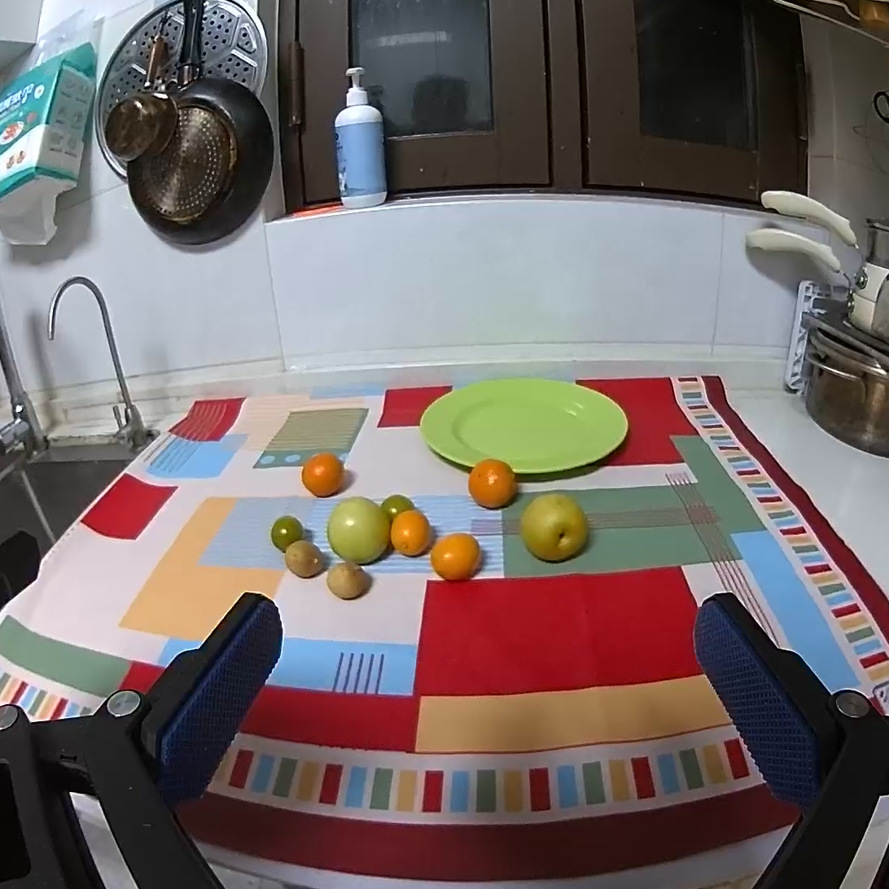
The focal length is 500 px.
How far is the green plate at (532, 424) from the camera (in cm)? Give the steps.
Actual size ≈ 21.8 cm
Edges: (420, 426), (627, 426)
Apparent size = 627 - 420 = 207 px
Distance = focal length * actual size / apparent size = 500 * 21.8 / 207 = 52.7 cm
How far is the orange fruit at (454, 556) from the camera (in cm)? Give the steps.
Actual size ≈ 3.5 cm
Edges: (430, 556), (479, 556)
Apparent size = 479 - 430 = 49 px
Distance = focal length * actual size / apparent size = 500 * 3.5 / 49 = 35.7 cm
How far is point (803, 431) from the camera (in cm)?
53.1
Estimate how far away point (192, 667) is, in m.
0.075
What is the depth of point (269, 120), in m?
0.478
